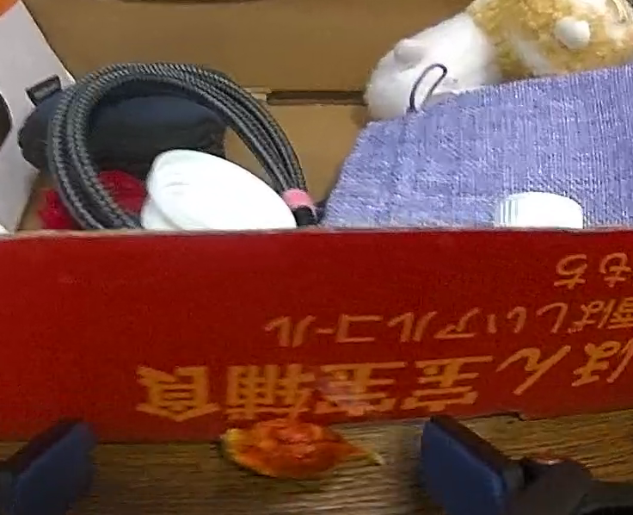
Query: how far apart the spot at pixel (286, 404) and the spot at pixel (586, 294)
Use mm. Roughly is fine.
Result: 77 millimetres
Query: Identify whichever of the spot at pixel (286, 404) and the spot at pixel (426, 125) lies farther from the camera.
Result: The spot at pixel (426, 125)
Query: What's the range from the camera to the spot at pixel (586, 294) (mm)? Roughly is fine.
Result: 143 millimetres
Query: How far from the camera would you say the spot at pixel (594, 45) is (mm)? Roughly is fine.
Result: 239 millimetres
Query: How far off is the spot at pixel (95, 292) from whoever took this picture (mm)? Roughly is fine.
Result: 125 millimetres
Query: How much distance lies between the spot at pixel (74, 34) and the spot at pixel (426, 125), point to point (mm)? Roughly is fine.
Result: 192 millimetres
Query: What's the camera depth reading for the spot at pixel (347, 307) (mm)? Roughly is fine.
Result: 135 millimetres
